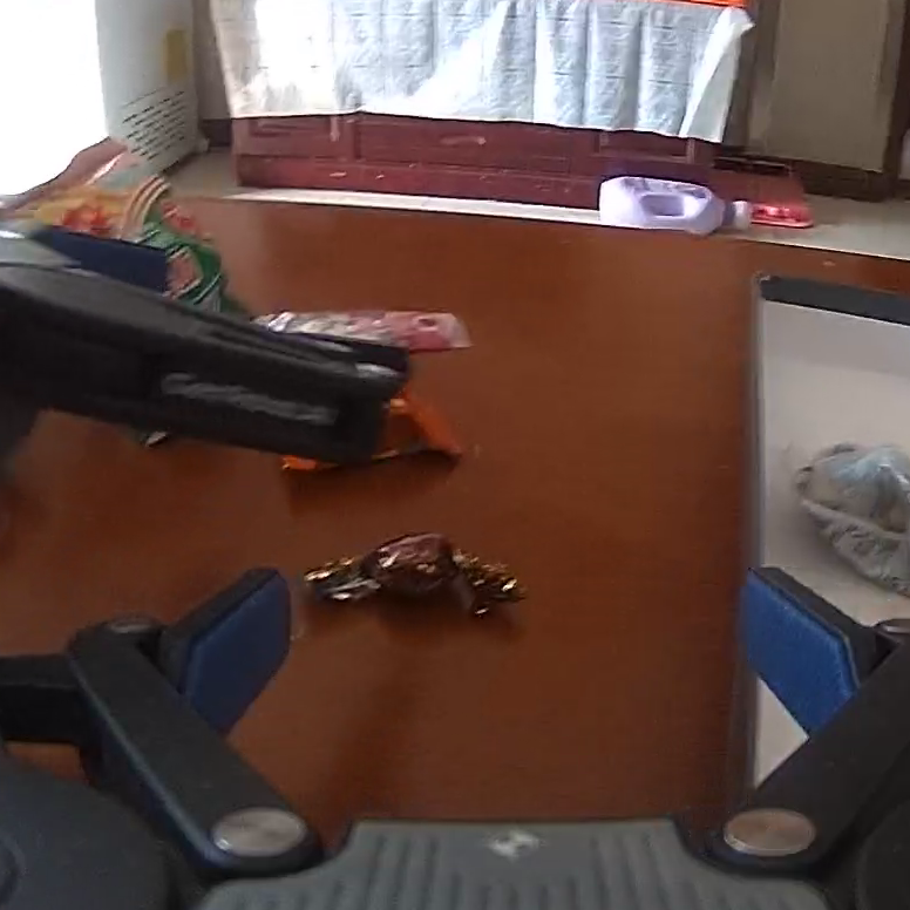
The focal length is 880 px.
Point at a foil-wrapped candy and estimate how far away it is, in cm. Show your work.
Pixel: (415, 566)
Edges: (336, 562), (517, 580)
Apparent size = sqrt((517 - 336)^2 + (580 - 562)^2) = 182 px
Actual size: about 5.9 cm
Depth = focal length * actual size / apparent size = 880 * 5.9 / 182 = 28.5 cm
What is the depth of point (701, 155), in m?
1.893
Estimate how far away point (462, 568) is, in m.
0.272
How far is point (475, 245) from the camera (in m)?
0.524
